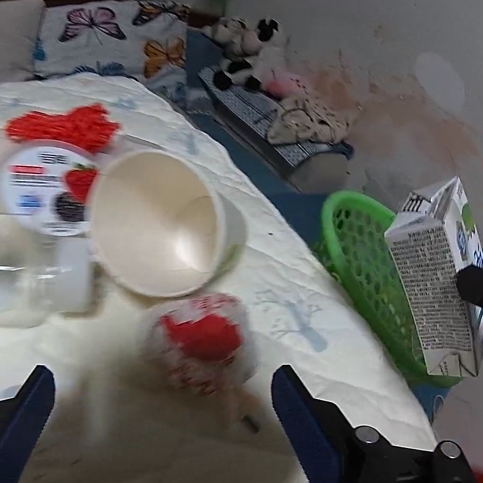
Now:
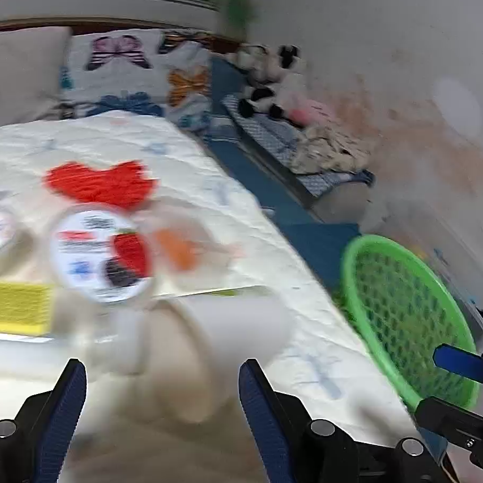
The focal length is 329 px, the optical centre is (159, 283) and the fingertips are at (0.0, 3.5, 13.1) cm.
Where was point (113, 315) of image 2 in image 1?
[60, 247]
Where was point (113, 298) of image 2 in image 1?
[63, 233]
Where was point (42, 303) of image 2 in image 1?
out of view
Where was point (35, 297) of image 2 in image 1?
out of view
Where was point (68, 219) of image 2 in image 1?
[20, 154]
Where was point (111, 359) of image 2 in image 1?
[56, 295]
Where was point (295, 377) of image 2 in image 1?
[274, 325]
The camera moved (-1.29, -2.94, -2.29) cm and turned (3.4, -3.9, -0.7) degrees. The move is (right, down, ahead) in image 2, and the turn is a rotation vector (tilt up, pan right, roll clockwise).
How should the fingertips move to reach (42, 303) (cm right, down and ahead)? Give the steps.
In image 1: out of view, so can't triangulate
Depth by eye ~ 16.9 cm
Right of the camera ~ -6.3 cm
Down from the camera ~ 1.1 cm
From the fingertips = (right, down, depth) - fingertips = (-6.3, 1.1, 16.9) - (0.0, 3.5, 13.1) = (-6.3, -2.4, 3.8) cm
Between the fingers? no
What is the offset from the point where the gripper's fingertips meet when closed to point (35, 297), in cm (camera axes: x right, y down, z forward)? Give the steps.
In image 1: out of view, so can't triangulate
Depth by eye ~ 17.0 cm
Right of the camera ~ -6.8 cm
Down from the camera ~ 0.8 cm
From the fingertips = (right, down, depth) - fingertips = (-6.8, 0.8, 17.0) - (0.0, 3.5, 13.1) = (-6.8, -2.7, 3.9) cm
Between the fingers? no
